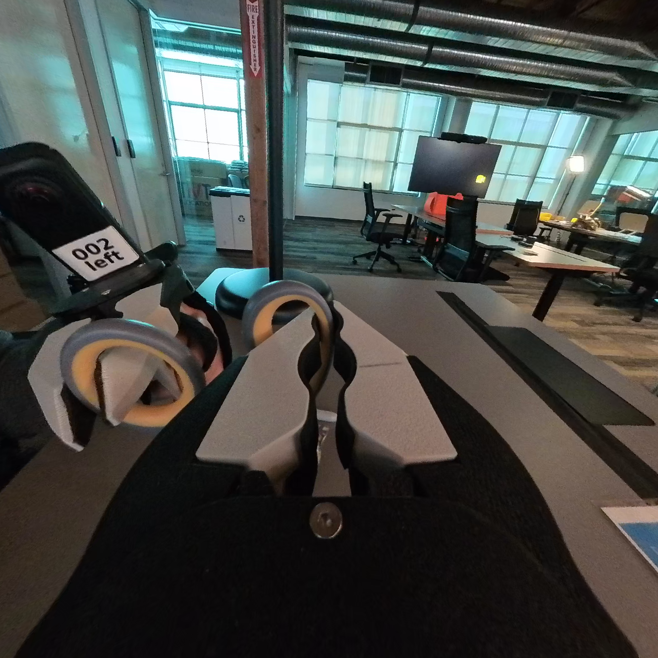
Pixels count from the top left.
How much extra distance from the camera does the spot at pixel x=200, y=239 have compared with the black strip at pixel x=534, y=356? Reply in plain English.
=> 3.83 m.
Would you say the paper sheet at pixel x=637, y=527 sits under 0.17 m away from the camera?
=> No.
How much more remote from the camera is the spot at pixel x=229, y=168 than the spot at pixel x=352, y=314? Reply in plain English.
=> 4.64 m more distance.
Please report the distance between the lens and the spot at pixel x=265, y=236. Reply in plain English.
=> Roughly 2.91 m from the viewpoint.
Is the spot at pixel x=476, y=490 more than 0.03 m from where the picture was taken?
=> Yes.
The spot at pixel x=529, y=63 to the paper sheet at pixel x=637, y=527, how far? Reply in plain English.
=> Somewhere around 6.48 m.
please estimate depth for the spot at pixel x=529, y=63
Reply in plain English.
=> The spot at pixel x=529, y=63 sits about 4.24 m away.
How much distance separates the camera from the spot at pixel x=67, y=68? Reply in plain English.
=> Maybe 2.04 m.
